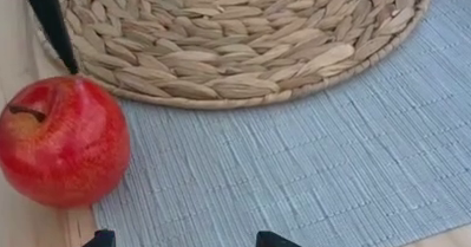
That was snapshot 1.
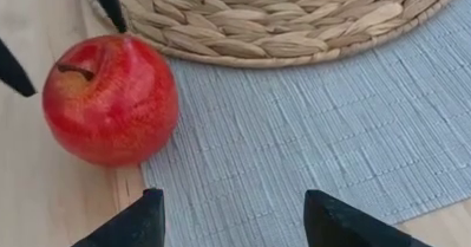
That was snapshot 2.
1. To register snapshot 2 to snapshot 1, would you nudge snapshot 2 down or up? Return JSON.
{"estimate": "down"}
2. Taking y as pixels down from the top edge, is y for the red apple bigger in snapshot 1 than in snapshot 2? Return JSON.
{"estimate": "yes"}
